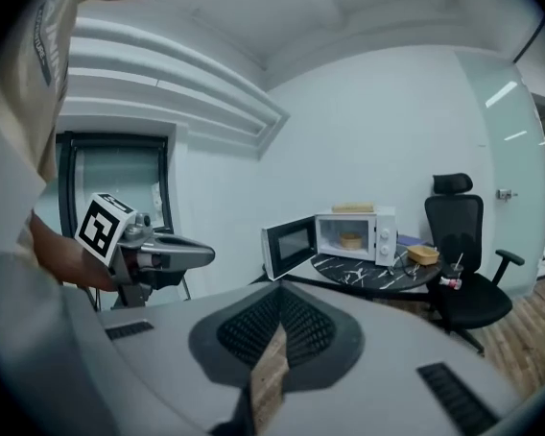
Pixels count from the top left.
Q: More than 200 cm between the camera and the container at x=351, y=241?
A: No
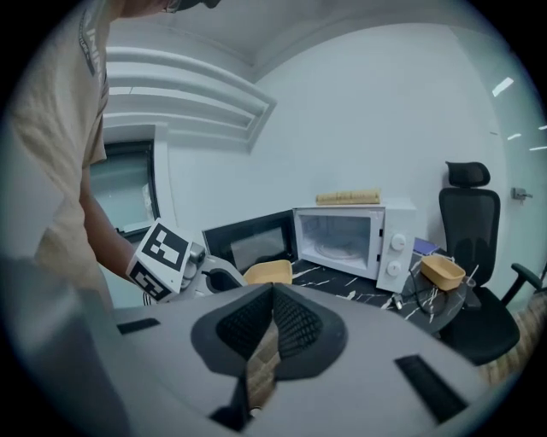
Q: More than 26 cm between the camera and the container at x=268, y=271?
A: Yes
